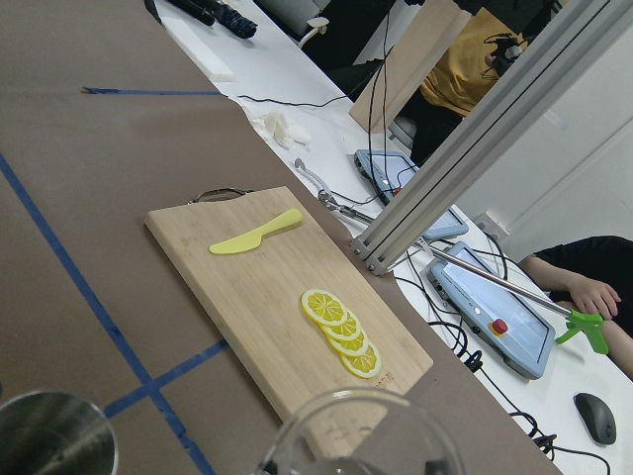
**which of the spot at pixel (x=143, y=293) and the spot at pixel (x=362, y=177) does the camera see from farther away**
spot at pixel (x=362, y=177)

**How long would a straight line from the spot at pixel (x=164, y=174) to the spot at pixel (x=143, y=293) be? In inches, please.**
7.6

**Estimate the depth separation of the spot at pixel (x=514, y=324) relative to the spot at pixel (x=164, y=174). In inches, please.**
15.0

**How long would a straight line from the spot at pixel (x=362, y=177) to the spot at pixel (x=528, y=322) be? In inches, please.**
19.7

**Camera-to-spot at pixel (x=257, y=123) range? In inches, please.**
38.8

